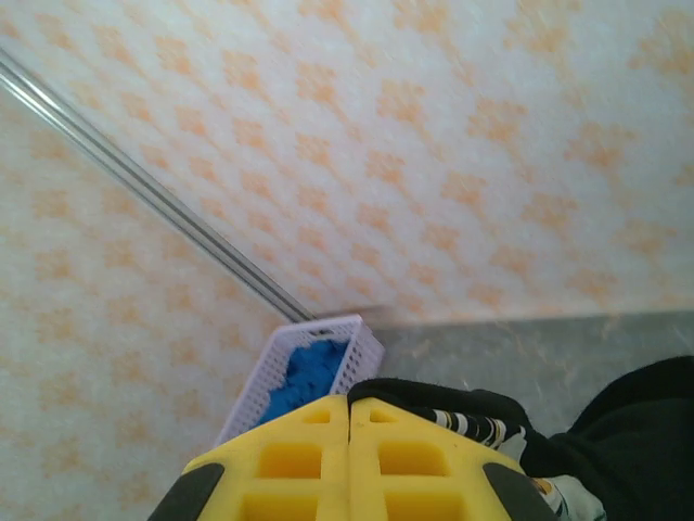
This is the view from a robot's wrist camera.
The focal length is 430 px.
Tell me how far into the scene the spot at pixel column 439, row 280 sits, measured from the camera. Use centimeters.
Maybe 63.3 cm.
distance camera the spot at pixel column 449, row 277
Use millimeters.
Looks like 618 mm.
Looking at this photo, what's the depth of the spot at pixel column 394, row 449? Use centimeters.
Around 7.0 cm.
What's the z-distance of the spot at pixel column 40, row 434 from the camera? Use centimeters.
Roughly 59.2 cm from the viewpoint.
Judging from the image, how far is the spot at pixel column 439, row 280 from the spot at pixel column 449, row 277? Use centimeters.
roughly 1.9 cm
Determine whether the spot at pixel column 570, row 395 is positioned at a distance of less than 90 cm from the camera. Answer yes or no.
Yes
